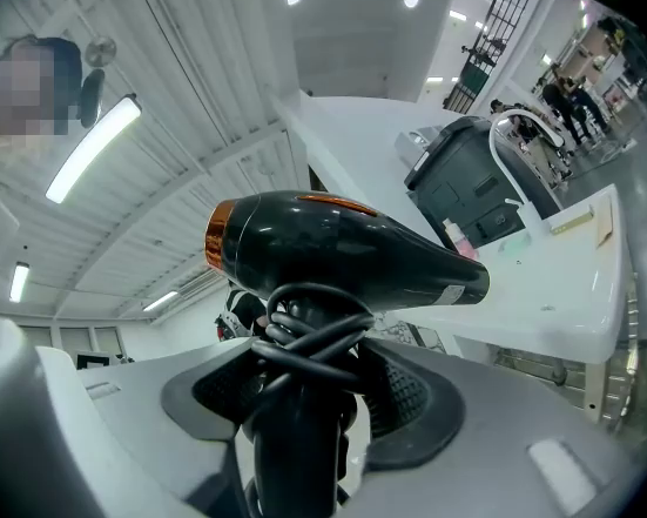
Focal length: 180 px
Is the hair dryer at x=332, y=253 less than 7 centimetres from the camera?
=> nope
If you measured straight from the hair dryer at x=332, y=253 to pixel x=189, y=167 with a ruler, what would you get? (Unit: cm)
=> 240.6 centimetres
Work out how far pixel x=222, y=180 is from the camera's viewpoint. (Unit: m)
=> Around 2.066 metres.
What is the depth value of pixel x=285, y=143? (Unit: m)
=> It's about 1.894 metres away.
